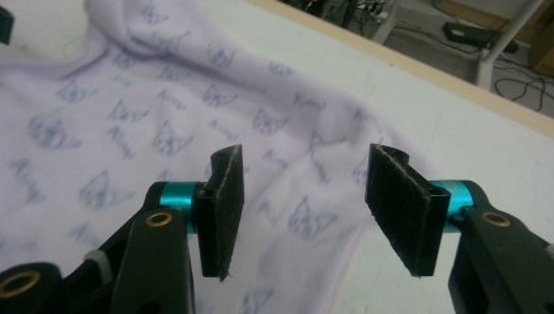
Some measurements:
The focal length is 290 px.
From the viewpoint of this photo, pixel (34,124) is 21.6 cm away.
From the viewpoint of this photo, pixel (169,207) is 7.2 cm away.
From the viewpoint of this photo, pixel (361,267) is 17.9 cm away.
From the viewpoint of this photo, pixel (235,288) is 16.2 cm away.
